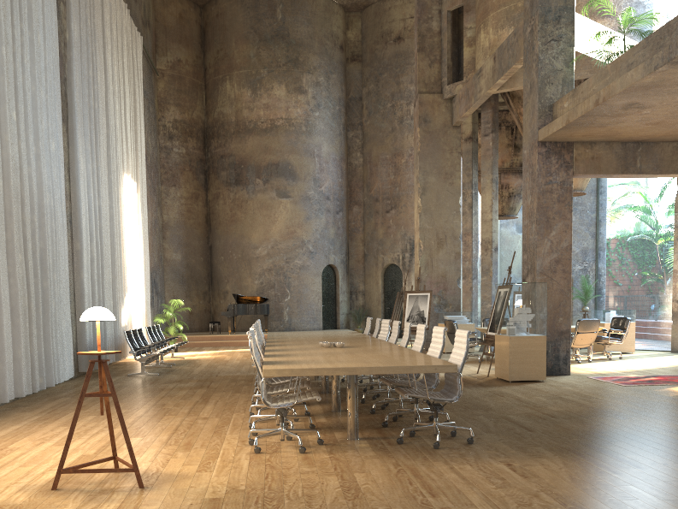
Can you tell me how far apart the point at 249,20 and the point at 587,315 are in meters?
14.9

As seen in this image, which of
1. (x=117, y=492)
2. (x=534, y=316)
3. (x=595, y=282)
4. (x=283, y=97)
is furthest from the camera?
(x=534, y=316)

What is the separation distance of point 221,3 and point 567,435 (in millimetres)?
22958

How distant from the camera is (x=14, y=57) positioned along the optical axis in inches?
425

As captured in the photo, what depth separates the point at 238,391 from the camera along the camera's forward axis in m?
10.9

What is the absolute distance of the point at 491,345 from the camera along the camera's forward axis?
41.1ft

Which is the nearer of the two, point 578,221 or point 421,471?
point 421,471

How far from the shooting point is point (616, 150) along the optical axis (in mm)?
12846

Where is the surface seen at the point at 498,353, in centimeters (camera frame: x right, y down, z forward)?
(258, 159, 1205)

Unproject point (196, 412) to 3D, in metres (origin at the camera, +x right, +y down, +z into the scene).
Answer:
(-1.71, 1.88, 8.81)

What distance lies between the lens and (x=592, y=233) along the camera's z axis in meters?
19.4

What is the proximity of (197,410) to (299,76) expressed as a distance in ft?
61.8

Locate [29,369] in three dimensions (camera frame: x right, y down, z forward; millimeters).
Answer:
(-4328, 1590, 10365)

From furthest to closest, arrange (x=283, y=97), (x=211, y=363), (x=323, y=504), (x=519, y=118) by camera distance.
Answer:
1. (x=283, y=97)
2. (x=519, y=118)
3. (x=211, y=363)
4. (x=323, y=504)

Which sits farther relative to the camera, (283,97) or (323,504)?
(283,97)

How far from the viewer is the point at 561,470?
18.0ft

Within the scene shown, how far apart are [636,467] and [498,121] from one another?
1453cm

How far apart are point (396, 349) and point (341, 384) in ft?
11.9

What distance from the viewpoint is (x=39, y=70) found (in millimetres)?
11910

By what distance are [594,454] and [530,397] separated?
12.3ft

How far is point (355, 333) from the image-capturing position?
12771 mm

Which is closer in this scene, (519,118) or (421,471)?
(421,471)

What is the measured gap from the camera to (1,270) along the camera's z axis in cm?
945
